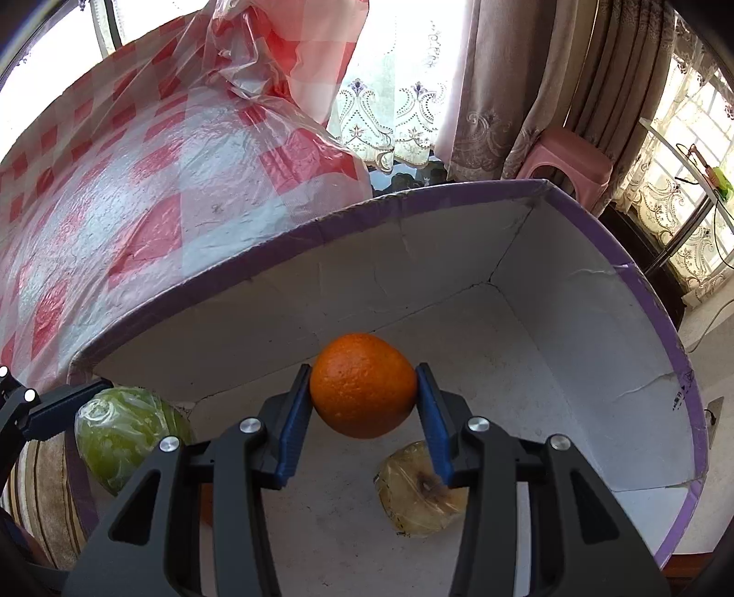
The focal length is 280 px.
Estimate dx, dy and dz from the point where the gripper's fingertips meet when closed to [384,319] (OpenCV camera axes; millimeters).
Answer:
(13, -24, 83)

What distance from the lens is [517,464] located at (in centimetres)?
6.3

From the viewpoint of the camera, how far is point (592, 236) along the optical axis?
130 millimetres

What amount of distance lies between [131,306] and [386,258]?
0.456 feet

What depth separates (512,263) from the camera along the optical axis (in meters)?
0.20

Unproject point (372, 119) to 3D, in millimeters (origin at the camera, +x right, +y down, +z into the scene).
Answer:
(25, -633, 836)

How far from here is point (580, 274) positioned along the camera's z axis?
0.492 ft

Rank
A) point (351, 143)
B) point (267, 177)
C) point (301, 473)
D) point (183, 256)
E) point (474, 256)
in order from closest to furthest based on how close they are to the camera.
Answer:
point (183, 256) → point (267, 177) → point (301, 473) → point (474, 256) → point (351, 143)

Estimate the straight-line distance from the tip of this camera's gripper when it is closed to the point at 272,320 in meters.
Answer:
0.06

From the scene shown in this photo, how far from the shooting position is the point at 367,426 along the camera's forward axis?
0.10 m

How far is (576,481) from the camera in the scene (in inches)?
1.91

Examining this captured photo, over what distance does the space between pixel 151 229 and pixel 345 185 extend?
0.390ft

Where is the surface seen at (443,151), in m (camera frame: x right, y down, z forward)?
(0.304, -0.584, 0.960)

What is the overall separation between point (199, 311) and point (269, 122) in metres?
0.15

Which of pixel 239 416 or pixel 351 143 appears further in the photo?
pixel 351 143

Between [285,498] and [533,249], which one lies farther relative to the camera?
[533,249]

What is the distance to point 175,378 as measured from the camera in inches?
5.73

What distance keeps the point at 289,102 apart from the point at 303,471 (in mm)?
290

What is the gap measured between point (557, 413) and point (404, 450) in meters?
0.14

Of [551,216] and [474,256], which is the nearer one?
[551,216]

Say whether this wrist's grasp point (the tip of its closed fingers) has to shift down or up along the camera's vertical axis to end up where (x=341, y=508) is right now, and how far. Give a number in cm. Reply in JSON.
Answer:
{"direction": "down", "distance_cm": 10.3}

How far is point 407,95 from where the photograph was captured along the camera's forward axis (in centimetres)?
76.0

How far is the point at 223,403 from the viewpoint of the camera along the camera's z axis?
7.38 inches

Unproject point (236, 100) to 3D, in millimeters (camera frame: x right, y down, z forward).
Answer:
(-138, -215, 222)

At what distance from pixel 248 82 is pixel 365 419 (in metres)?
0.28

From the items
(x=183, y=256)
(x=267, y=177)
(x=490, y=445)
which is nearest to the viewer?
(x=490, y=445)

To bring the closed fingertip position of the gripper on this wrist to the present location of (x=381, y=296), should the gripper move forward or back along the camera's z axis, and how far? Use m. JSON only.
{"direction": "forward", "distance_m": 0.057}
